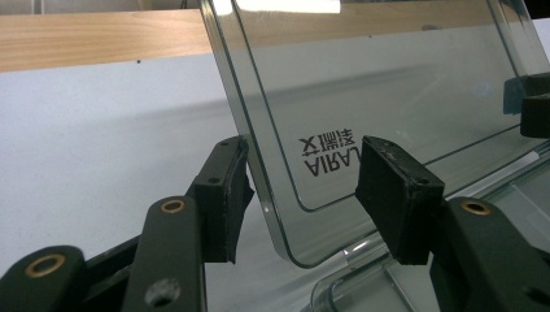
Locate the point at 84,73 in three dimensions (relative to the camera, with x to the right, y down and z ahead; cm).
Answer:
(-11.2, -4.9, 16.4)

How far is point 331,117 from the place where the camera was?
0.15m

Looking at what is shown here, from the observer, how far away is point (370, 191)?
9.4 cm

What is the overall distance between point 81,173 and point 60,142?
0.88 inches

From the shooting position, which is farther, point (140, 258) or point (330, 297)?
point (330, 297)

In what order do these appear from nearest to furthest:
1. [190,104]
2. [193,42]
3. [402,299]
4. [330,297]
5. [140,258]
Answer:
[140,258] → [330,297] → [402,299] → [190,104] → [193,42]

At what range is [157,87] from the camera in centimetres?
17.0

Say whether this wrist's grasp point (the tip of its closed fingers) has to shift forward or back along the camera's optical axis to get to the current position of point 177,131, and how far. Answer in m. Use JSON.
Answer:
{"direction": "forward", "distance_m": 0.041}

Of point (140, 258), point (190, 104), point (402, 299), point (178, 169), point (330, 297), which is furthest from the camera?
point (190, 104)

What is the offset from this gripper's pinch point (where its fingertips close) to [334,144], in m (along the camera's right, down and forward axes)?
(0.021, -0.008, 0.035)

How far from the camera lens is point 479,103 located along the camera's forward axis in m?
0.18

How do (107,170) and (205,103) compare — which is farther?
(205,103)

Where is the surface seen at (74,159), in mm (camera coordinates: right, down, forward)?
(-94, 1, 131)

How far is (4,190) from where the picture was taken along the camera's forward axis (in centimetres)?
11.7

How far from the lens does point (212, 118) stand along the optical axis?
0.16m

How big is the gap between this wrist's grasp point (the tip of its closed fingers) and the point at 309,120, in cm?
4.1

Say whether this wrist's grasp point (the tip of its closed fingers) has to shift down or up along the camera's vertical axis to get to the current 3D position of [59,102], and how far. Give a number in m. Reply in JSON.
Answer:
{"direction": "up", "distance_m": 0.031}

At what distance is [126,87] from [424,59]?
18.6cm

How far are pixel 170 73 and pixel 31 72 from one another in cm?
7.3

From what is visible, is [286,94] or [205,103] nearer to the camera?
[286,94]

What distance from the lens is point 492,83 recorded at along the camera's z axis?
187 millimetres

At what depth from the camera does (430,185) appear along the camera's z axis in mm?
70

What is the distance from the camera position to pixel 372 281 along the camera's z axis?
0.12 m

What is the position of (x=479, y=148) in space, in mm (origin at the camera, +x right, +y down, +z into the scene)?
(125, -5, 171)

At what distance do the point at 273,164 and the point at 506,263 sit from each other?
8.2 centimetres

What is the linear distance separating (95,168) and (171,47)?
139 millimetres

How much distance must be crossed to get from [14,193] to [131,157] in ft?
0.15
